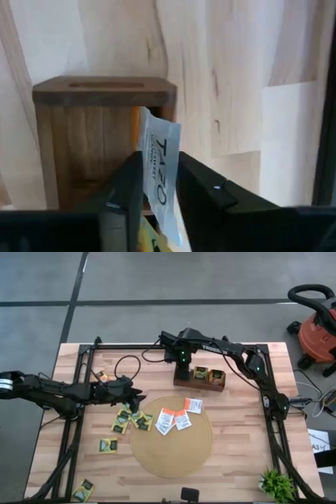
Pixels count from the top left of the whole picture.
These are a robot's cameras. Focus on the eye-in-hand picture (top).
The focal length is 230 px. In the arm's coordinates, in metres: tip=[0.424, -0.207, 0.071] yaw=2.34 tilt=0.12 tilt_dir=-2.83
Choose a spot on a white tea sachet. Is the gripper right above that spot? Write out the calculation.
White tea sachet: pixel (159, 174)
Where the gripper would land: (162, 164)
Gap right in the image ≈ -0.004 m
Gap up in the image ≈ 0.001 m
Image right, in the arm's axes = (cos(yaw), sin(yaw)) = (cos(2.34), sin(2.34)) = (-0.696, 0.718)
Image up, in the arm's axes = (-sin(yaw), cos(yaw)) = (-0.718, -0.696)
Move = gap right × image right + gap up × image up = -0.004 × (-0.696, 0.718) + 0.001 × (-0.718, -0.696) = (0.002, -0.004) m
New position = tip + move = (0.424, -0.207) + (0.002, -0.004) = (0.426, -0.211) m
Distance to move = √(0.002² + (-0.004)²) = 0.004 m
Lined up (within 0.02 m)? 0.004 < 0.02, so yes
